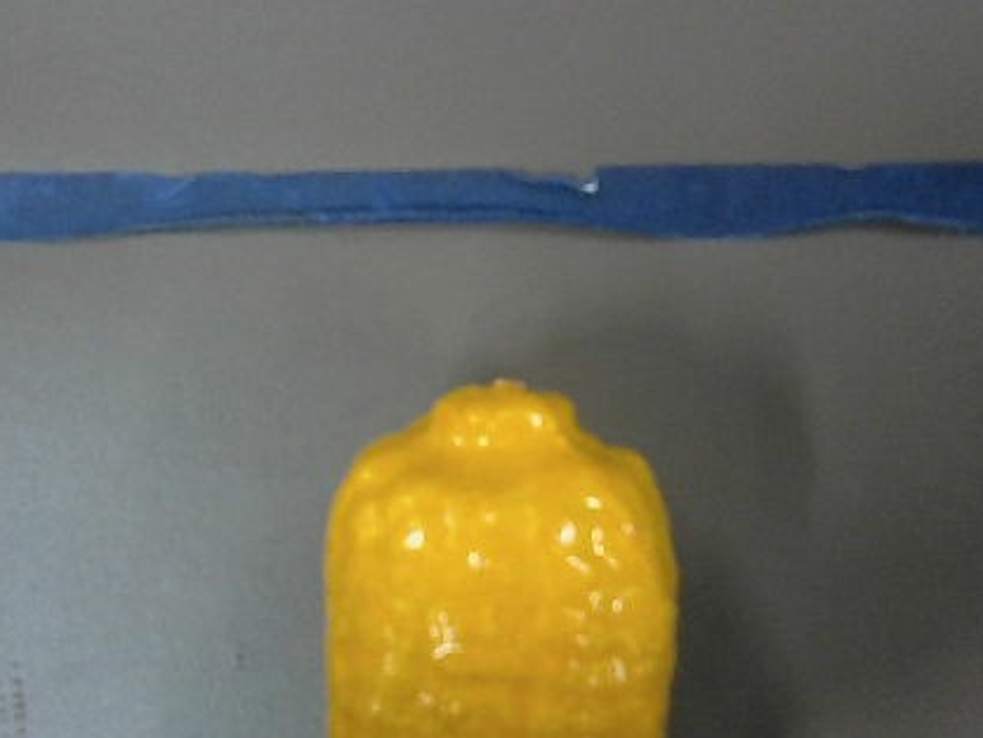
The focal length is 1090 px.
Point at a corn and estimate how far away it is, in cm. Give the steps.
Location: (498, 567)
Edge pixels: (328, 687), (668, 687)
Apparent size = 668 - 328 = 340 px
Physical size ≈ 3.9 cm
Depth = focal length · physical size / apparent size = 1090 · 3.9 / 340 = 12.5 cm
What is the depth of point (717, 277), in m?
0.152
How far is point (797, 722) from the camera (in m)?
0.159
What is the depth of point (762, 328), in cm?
15.2
